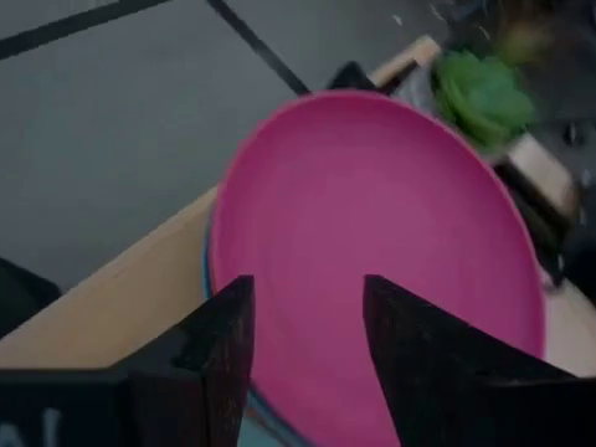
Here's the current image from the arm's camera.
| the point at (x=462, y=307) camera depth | 0.227 m |
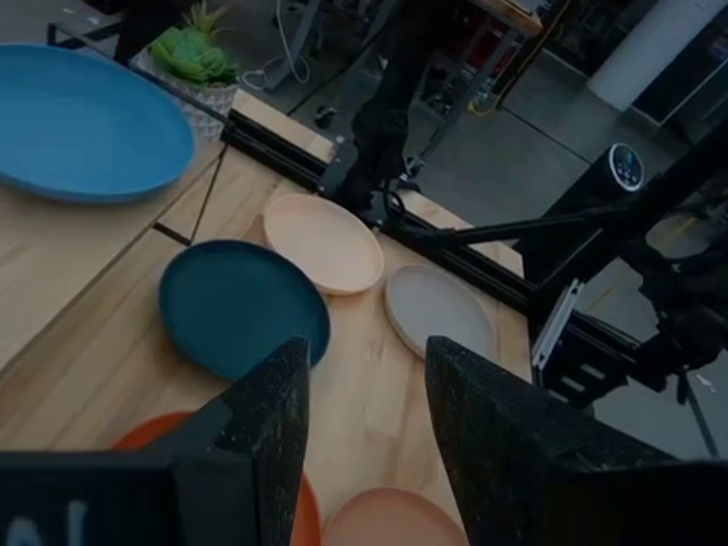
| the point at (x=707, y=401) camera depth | 2.605 m |
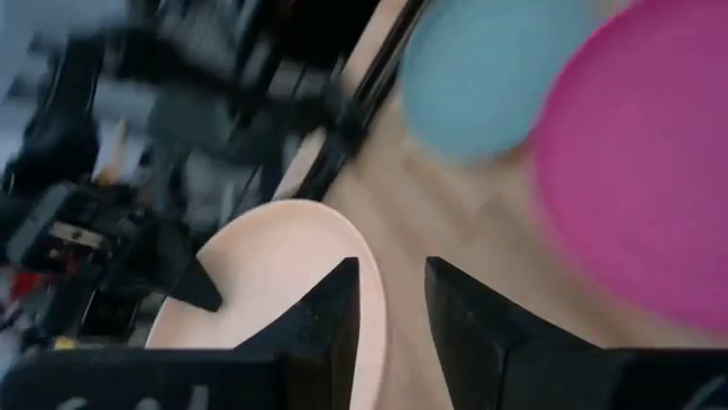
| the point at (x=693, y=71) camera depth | 0.219 m |
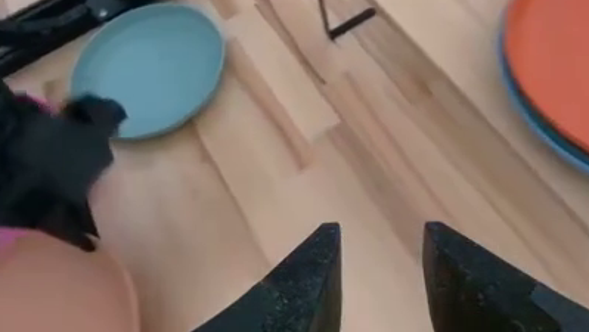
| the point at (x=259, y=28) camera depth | 0.584 m |
